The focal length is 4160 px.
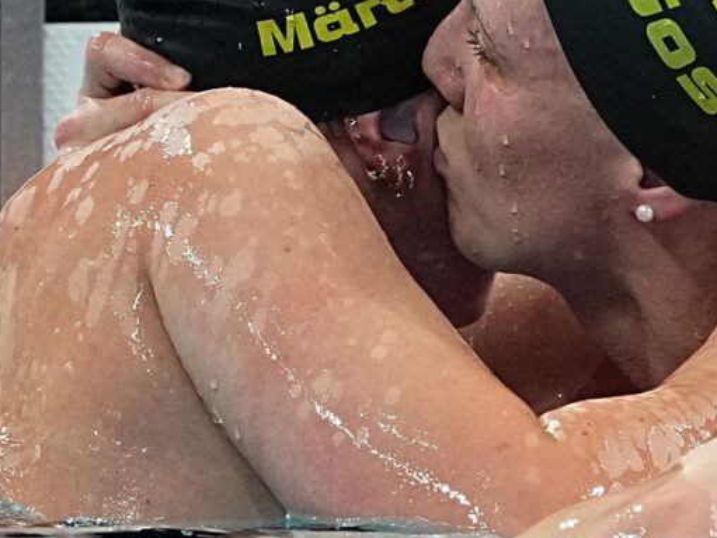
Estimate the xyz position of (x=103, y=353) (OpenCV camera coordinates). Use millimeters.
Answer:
(-303, 100, 4951)

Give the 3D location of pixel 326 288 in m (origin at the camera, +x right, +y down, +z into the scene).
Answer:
(-0.04, 0.02, 4.69)

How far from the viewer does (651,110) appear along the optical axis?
17.5 feet

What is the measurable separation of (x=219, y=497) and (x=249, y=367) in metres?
0.41

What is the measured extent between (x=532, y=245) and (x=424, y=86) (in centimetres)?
50

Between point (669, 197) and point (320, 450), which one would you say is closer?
point (320, 450)

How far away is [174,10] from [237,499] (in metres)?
0.96

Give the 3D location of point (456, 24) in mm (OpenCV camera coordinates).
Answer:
(131, -327, 5573)

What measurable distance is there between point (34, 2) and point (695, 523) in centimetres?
627

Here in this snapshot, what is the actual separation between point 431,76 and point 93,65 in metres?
0.58

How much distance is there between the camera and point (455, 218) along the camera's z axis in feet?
18.4

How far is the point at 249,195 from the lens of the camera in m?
4.81

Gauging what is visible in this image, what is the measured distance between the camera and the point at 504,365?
253 inches

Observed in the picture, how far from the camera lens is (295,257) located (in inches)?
186

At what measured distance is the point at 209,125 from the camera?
5012mm

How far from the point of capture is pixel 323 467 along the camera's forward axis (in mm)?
4627

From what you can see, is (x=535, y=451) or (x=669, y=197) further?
(x=669, y=197)

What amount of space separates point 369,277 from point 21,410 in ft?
1.81

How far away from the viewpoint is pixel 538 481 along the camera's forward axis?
15.1 feet

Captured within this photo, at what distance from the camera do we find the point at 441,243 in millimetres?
5985
